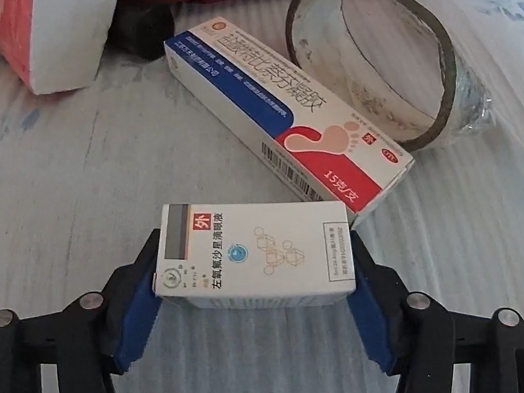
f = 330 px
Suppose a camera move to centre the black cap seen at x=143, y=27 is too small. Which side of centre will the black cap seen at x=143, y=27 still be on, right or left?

Left

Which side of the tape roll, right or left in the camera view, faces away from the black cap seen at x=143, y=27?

Right

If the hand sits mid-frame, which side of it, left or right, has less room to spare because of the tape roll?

Right

